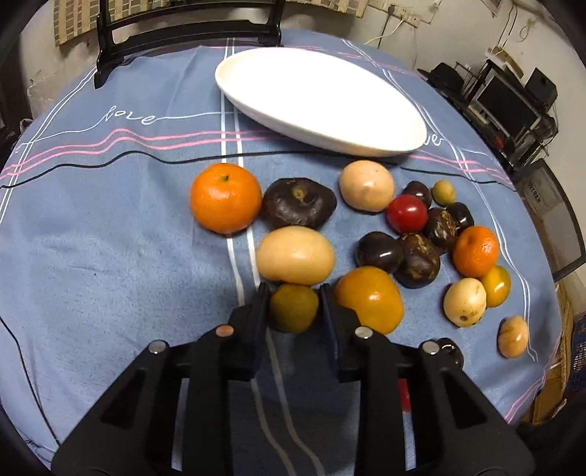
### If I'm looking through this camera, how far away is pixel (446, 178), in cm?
Roughly 22.4 centimeters.

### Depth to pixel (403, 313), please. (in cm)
I'd estimate 10.9 centimeters.

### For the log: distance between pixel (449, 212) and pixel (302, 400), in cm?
My estimate is 18.7 centimeters.

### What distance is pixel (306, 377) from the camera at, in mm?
Roughly 104 millimeters.

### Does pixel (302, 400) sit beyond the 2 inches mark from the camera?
Yes.

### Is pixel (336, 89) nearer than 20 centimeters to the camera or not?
No.

